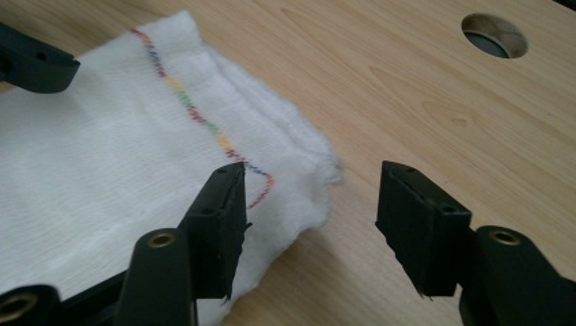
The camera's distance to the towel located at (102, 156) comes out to 13.9 cm.
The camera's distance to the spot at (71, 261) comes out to 9.5 cm.
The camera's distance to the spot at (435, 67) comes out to 19.4 cm.
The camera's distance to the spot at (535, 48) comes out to 21.5 cm.
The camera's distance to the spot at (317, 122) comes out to 16.3 cm.
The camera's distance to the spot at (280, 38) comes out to 19.2 cm.
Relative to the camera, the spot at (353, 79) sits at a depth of 18.2 cm.
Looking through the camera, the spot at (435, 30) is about 21.3 cm away.
